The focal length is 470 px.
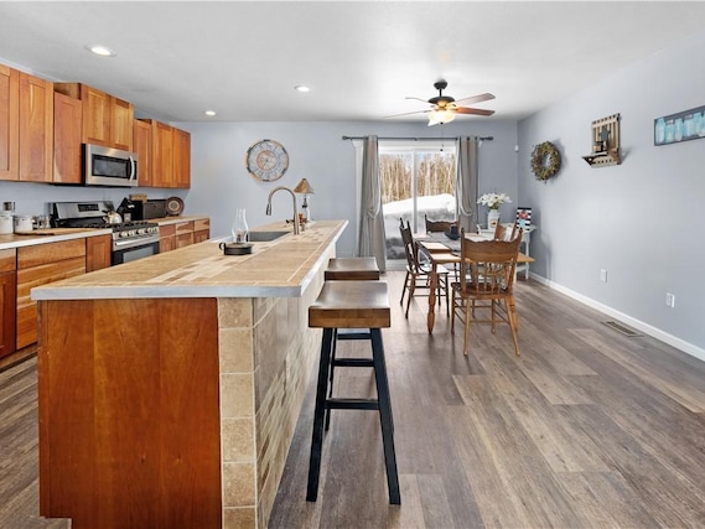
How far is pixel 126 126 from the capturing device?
5346 millimetres

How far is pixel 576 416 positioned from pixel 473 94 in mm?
4039

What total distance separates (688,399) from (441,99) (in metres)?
3.29

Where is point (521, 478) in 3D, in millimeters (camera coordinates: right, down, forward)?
(702, 892, 1943)

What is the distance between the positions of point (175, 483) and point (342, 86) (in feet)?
14.5

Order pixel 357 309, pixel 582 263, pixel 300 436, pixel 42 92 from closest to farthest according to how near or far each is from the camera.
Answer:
pixel 357 309, pixel 300 436, pixel 42 92, pixel 582 263

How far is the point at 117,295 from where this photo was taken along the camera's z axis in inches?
57.7

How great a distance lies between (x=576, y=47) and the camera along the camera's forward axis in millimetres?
3838

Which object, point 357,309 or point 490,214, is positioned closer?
point 357,309

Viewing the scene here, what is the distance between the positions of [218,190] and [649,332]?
6.05 m

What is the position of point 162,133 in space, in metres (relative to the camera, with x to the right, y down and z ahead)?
(-2.51, -1.74, 6.32)

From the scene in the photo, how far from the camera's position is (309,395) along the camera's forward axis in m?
2.84

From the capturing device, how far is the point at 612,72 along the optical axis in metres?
4.55

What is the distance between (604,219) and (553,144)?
1639 millimetres

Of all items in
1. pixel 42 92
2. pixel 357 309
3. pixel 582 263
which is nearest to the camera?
pixel 357 309

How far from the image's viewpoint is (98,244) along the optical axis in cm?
440

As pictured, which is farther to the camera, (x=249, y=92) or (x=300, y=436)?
(x=249, y=92)

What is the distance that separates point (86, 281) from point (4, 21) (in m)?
2.97

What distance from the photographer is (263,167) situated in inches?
292

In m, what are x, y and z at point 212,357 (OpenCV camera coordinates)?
(-0.45, 0.30, 1.54)

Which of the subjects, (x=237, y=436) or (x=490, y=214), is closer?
(x=237, y=436)

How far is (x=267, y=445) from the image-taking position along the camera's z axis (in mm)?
1713

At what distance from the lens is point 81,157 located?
458cm
